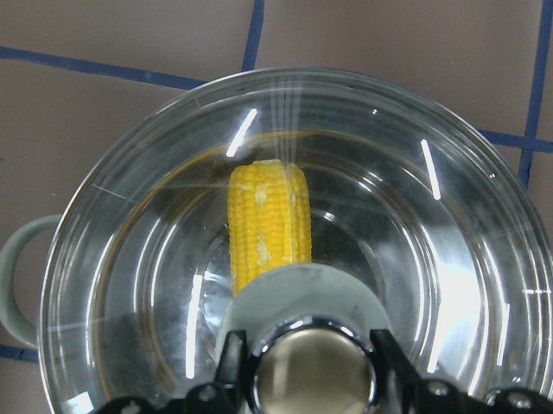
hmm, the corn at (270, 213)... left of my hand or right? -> Left.
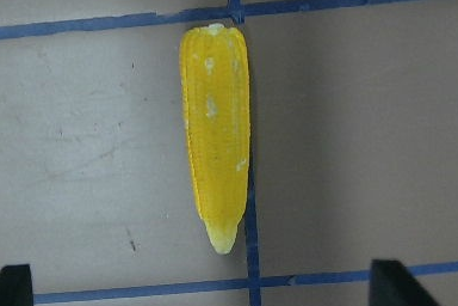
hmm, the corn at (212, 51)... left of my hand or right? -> Right.
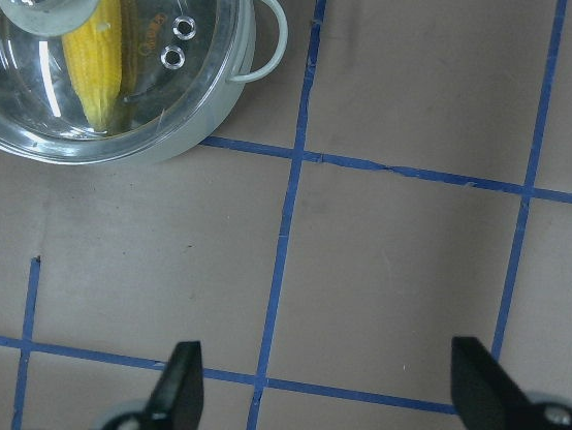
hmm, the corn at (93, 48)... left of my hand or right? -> Left.
